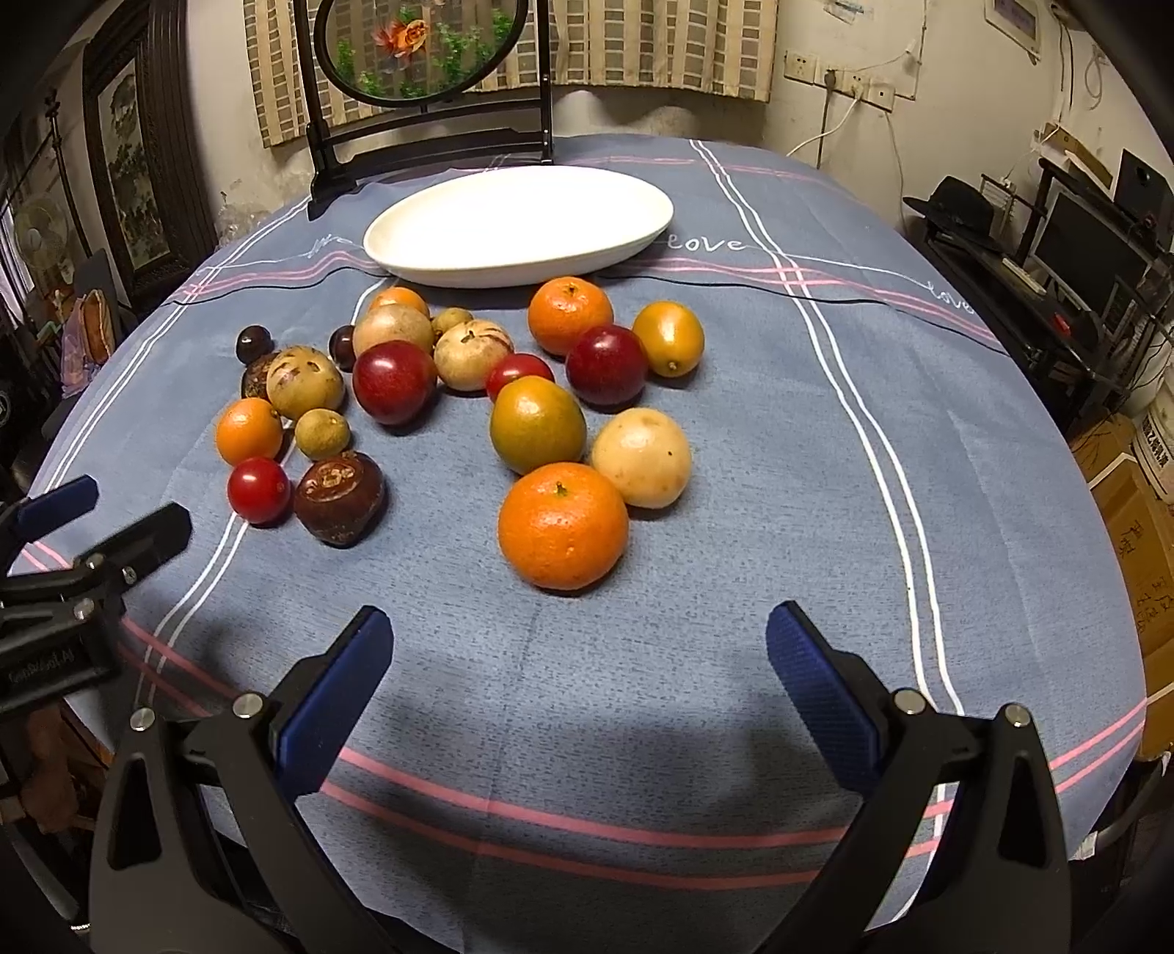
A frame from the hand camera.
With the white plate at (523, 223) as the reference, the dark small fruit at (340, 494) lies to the left in the picture.
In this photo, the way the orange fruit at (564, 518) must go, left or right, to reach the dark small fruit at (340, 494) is left.
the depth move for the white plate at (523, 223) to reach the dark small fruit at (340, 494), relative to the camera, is closer
